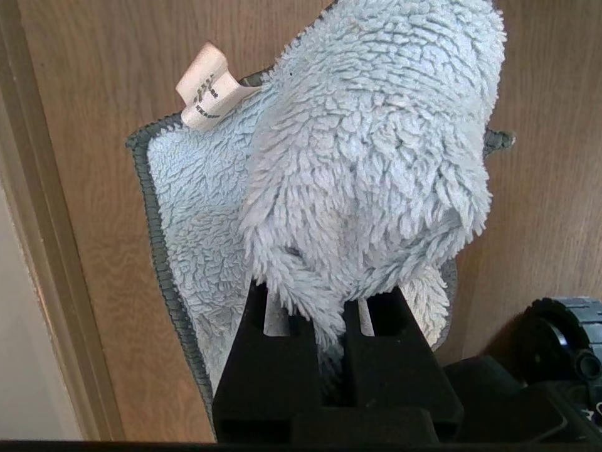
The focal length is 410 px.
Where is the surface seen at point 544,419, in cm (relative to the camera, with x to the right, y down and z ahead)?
(20.4, 16.3, 34.8)

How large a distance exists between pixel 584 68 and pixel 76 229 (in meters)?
0.60

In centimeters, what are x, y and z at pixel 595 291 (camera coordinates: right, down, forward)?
(37.2, 8.3, 53.1)

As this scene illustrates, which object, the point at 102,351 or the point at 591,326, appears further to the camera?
the point at 102,351

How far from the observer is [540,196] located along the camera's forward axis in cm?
48.5

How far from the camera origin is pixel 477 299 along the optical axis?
53.6 centimetres

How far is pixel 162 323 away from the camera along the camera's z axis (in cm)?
54.8

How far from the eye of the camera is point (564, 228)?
0.50 metres

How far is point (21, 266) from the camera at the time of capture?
44.4 cm

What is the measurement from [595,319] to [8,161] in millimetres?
639

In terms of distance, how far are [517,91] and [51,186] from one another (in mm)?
532

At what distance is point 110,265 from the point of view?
518 mm

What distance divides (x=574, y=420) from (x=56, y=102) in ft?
1.91

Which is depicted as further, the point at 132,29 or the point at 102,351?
the point at 102,351

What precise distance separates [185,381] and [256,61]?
0.45m

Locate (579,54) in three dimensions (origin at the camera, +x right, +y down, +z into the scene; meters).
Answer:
(0.281, -0.174, 0.428)

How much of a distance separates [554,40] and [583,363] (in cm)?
31.8

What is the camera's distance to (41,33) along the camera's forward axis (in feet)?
1.36

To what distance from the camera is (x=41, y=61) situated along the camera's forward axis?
0.42 metres

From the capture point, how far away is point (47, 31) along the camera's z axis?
41.5 cm
